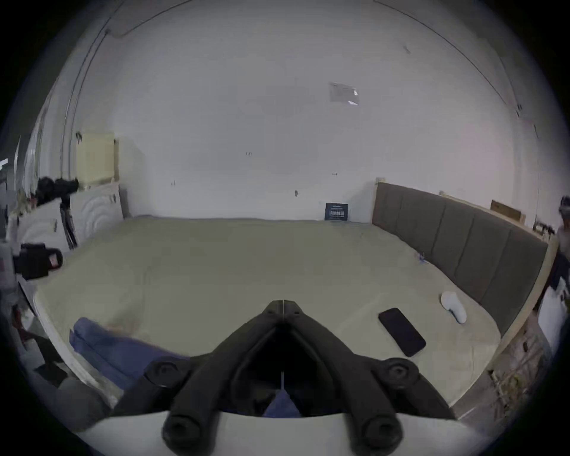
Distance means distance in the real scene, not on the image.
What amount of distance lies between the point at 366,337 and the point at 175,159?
152.8 centimetres

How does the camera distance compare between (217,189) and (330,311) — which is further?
(217,189)

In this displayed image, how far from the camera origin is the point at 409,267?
0.539m

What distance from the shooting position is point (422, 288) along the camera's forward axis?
1.405 feet

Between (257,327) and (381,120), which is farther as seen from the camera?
(381,120)

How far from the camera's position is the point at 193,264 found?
0.561 metres

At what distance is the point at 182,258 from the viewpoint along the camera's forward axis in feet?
1.947

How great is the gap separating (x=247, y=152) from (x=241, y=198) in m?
0.339

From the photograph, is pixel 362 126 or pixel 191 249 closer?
pixel 191 249

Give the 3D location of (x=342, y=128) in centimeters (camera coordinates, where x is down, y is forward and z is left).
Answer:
(-72.1, 104.0, -41.4)

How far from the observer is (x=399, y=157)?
3.588ft

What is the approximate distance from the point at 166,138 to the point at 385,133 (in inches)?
68.58

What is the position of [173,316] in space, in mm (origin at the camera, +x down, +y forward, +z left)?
(225, 330, 283)

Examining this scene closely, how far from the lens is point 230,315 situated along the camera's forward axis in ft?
1.220

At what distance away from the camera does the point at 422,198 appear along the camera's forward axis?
626mm

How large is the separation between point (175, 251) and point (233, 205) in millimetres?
636

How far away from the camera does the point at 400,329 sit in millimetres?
315

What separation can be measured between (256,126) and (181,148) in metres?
0.607

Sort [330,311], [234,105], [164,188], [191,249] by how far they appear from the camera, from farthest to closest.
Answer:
[164,188] → [234,105] → [191,249] → [330,311]

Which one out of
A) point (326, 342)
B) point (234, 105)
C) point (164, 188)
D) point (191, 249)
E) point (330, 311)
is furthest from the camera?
point (164, 188)

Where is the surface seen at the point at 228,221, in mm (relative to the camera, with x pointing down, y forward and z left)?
(-48, 1115, 391)

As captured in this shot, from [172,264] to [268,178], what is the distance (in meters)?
0.843

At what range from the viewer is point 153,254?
59.1cm
